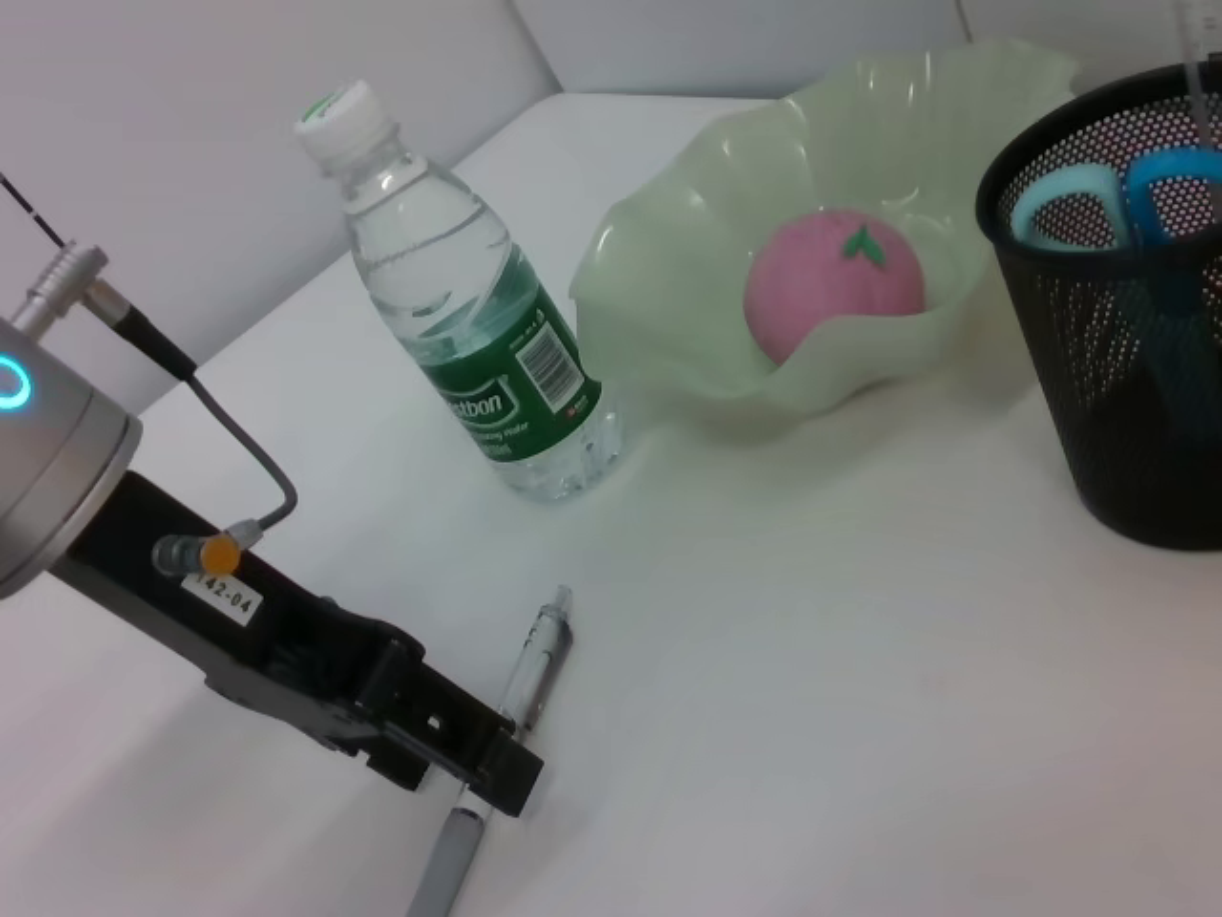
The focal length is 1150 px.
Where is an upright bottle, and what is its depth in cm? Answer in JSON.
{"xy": [463, 325], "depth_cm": 42.9}
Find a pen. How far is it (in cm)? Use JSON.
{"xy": [451, 858], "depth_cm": 35.8}
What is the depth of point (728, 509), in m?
0.428
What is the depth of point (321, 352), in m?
0.727
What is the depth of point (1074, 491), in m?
0.356
